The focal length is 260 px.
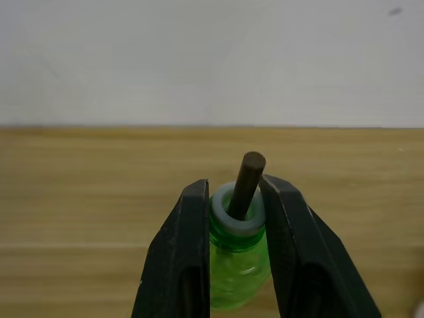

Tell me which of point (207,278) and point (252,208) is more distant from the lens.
point (252,208)
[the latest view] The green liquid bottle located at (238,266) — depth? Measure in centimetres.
9.9 centimetres
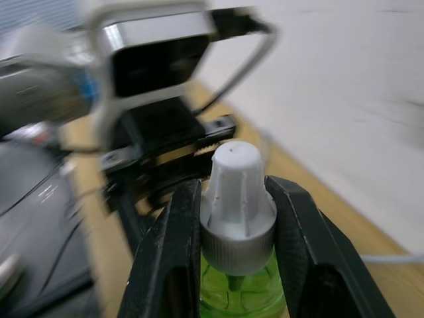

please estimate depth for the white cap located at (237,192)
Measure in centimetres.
7.5 centimetres
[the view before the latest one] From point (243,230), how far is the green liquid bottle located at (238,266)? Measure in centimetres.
2.2 centimetres
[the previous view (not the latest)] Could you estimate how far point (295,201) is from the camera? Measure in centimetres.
7.5 centimetres
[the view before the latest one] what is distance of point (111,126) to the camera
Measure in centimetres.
22.6 centimetres
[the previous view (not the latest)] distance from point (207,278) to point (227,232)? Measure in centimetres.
2.5 centimetres
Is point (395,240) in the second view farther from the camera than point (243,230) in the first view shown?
yes
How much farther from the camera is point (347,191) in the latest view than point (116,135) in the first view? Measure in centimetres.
12.4 centimetres
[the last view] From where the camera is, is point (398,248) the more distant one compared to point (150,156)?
yes
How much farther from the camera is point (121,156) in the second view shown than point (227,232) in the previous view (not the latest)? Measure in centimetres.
4.2 centimetres
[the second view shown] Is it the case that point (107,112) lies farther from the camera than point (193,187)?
yes
